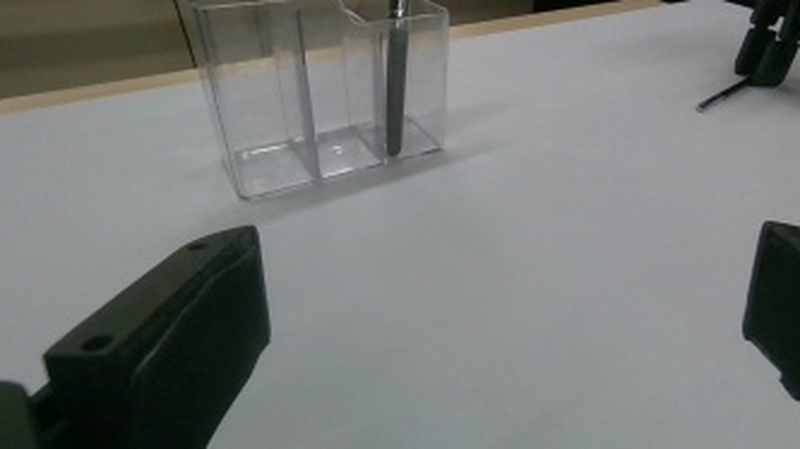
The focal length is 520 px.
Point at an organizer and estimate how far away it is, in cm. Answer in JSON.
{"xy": [294, 32], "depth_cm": 24.1}
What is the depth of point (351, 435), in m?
0.17
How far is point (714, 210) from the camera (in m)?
0.28
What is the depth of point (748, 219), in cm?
28.0
